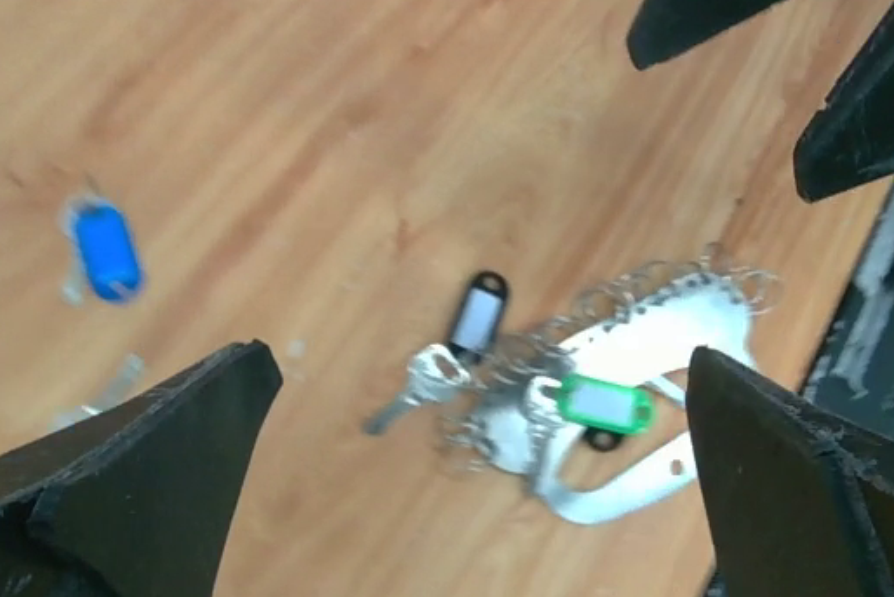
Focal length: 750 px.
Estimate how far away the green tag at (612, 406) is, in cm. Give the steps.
Actual size ≈ 4.8 cm
Edge pixels: (555, 394), (653, 416)
Apparent size = √((653 − 555)² + (416 − 394)²) = 100 px
Depth = focal length × actual size / apparent size = 750 × 4.8 / 100 = 36.0 cm
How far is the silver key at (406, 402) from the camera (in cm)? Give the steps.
Actual size ≈ 5.0 cm
Edge pixels: (375, 434), (452, 356)
Apparent size = √((452 − 375)² + (434 − 356)²) = 110 px
Depth = focal length × actual size / apparent size = 750 × 5.0 / 110 = 34.1 cm
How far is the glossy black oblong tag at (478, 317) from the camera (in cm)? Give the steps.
Actual size ≈ 4.6 cm
Edge pixels: (462, 360), (495, 274)
Apparent size = √((495 − 462)² + (360 − 274)²) = 92 px
Depth = focal length × actual size / apparent size = 750 × 4.6 / 92 = 37.5 cm
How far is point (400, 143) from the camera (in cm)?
39.1
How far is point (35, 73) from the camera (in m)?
0.379
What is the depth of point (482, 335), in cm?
35.7
